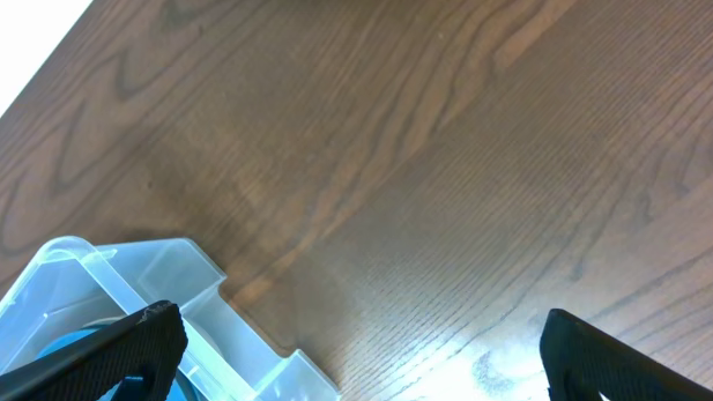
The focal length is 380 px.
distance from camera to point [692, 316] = 0.314 metres.
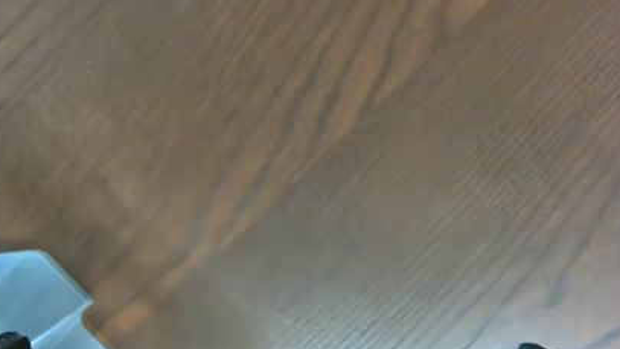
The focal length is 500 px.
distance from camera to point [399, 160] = 0.349 metres.
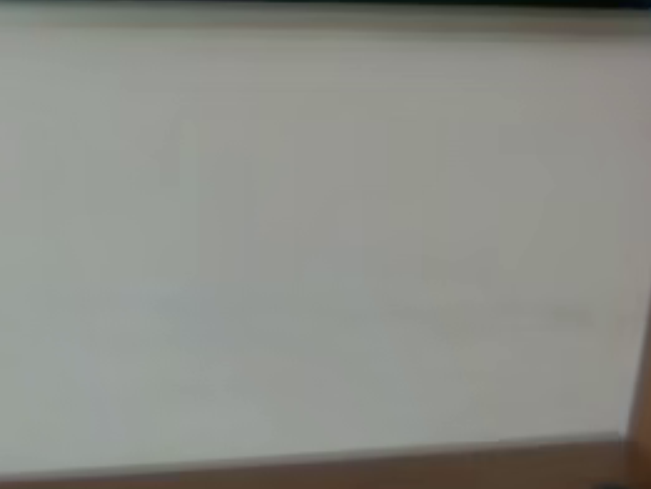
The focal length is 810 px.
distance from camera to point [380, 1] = 0.634 metres.
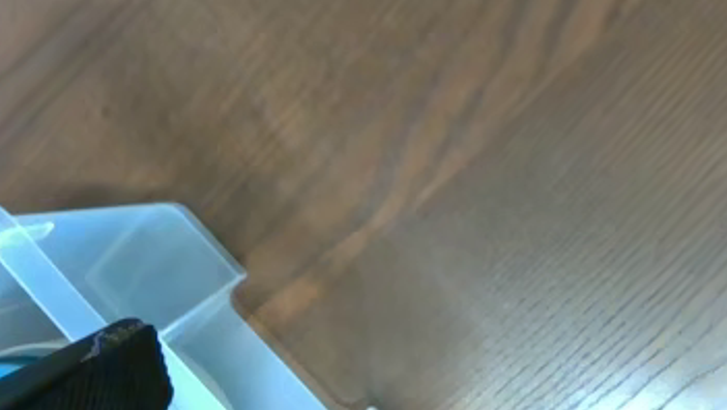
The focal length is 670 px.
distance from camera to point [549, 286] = 0.352 metres.
